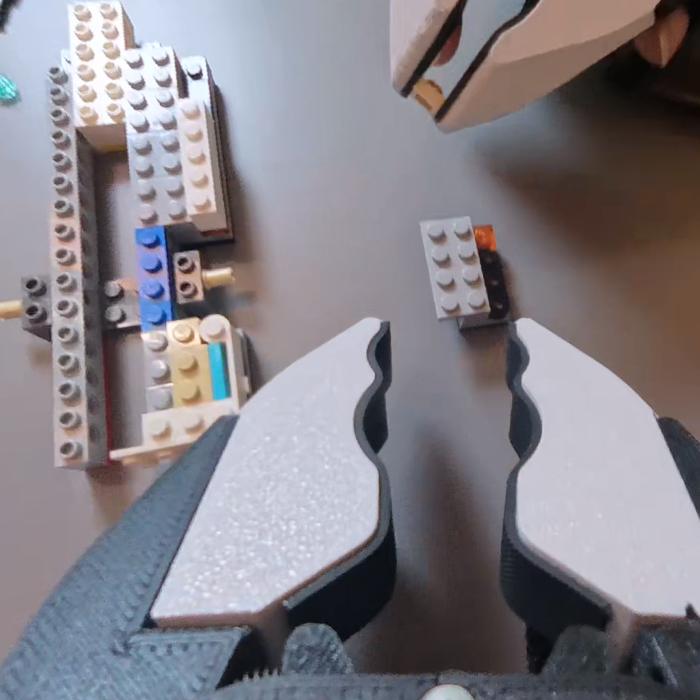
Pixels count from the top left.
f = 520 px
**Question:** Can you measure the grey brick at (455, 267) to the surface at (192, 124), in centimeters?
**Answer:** 9.0 centimeters

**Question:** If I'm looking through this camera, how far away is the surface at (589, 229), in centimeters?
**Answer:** 17.2 centimeters

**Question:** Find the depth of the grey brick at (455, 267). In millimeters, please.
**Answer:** 157 millimeters

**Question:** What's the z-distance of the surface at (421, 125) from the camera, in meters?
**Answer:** 0.190 meters

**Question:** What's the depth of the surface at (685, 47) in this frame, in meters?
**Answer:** 0.176 meters

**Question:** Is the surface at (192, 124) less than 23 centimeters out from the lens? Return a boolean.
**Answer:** true

